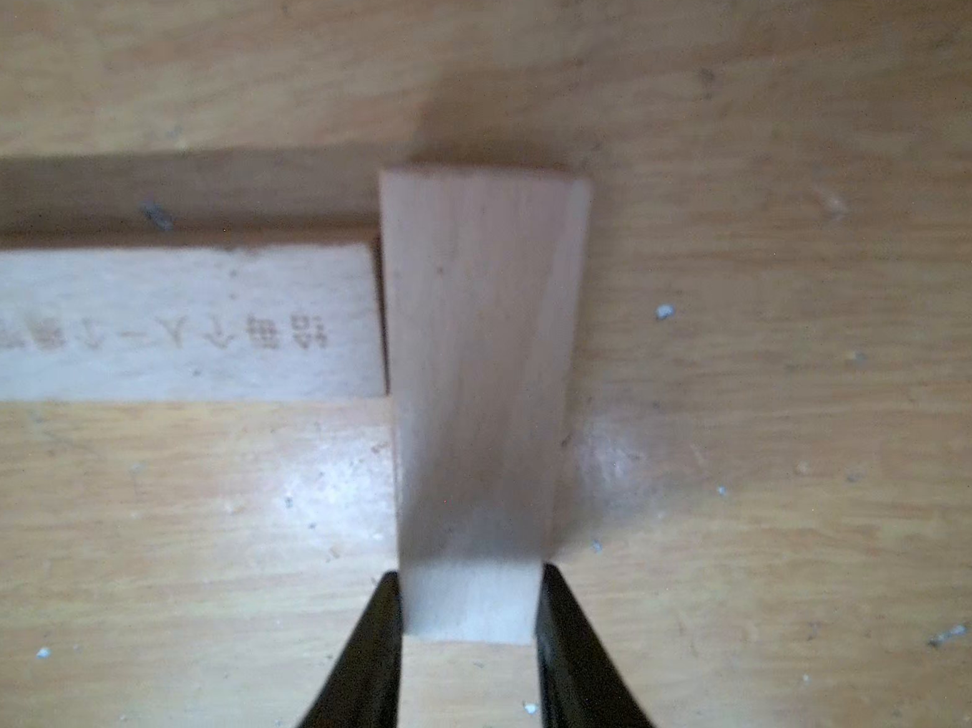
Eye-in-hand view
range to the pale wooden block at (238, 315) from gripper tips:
7.2cm
